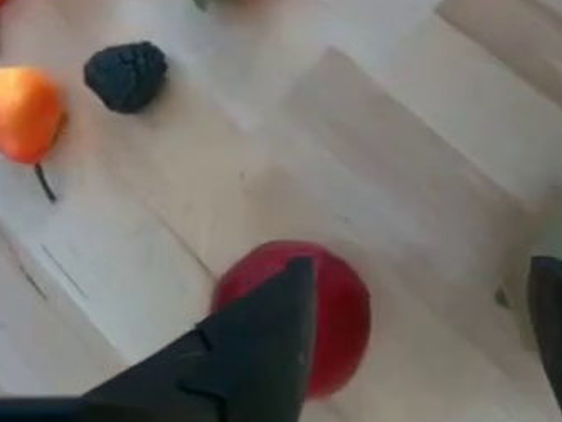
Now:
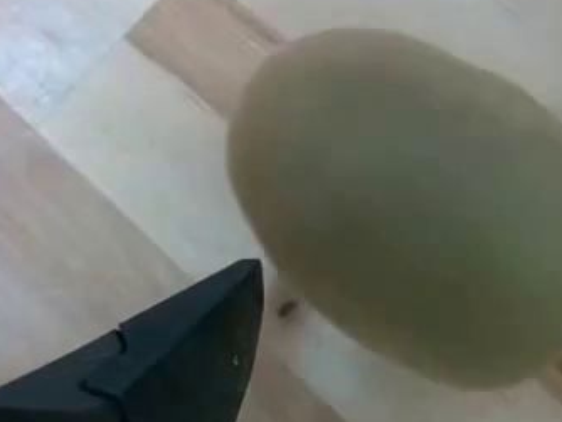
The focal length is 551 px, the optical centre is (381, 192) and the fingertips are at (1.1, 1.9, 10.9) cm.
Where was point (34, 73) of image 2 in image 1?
[369, 38]
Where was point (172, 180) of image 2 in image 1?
[475, 112]
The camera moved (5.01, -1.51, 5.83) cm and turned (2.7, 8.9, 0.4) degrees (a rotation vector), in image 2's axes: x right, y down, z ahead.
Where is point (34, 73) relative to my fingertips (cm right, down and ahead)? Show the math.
In image 1: (369, 38)
Lens distortion: small
Without the rotation = (369, 38) rotated by (-2.7, -8.9, -0.4) degrees = (282, 64)
Shift in x = 282 - 34 = 248 px
Pixels from centre = 282 - 381 = -99 px
Depth = (focal length * move right - pixels from centre * move ahead) / shift = (551 * 5.01 - (-99) * 5.83) / 248 = (2760.51 - (-577.17)) / 248 = 3337.68 / 248 = 13.5 cm
Right of the camera = (x - centre x) * depth / focal length = (34 - 381) * 13.5 / 551 = -8.5 cm
Down from the camera = (y - centre y) * depth / focal length = (73 - 192) * 13.5 / 551 = -2.9 cm
Offset = (right, down, depth) - fingertips = (-8.5, -2.9, 13.5) - (1.1, 1.9, 10.9) = (-9.6, -4.8, 2.6) cm
Between the fingers? no
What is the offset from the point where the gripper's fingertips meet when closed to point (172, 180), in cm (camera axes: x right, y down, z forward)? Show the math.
In image 1: (475, 112)
Lens distortion: small
Without the rotation = (475, 112) rotated by (-2.7, -8.9, -0.4) degrees = (388, 139)
Shift in x = 388 - 172 = 216 px
Pixels from centre = 388 - 381 = 7 px
Depth = (focal length * move right - pixels from centre * move ahead) / shift = (551 * 5.01 - 7 * 5.83) / 216 = (2760.51 - 40.81) / 216 = 2719.7 / 216 = 12.6 cm
Right of the camera = (x - centre x) * depth / focal length = (172 - 381) * 12.6 / 551 = -4.8 cm
Down from the camera = (y - centre y) * depth / focal length = (180 - 192) * 12.6 / 551 = -0.3 cm
Offset = (right, down, depth) - fingertips = (-4.8, -0.3, 12.6) - (1.1, 1.9, 10.9) = (-5.9, -2.2, 1.7) cm
Between the fingers? no
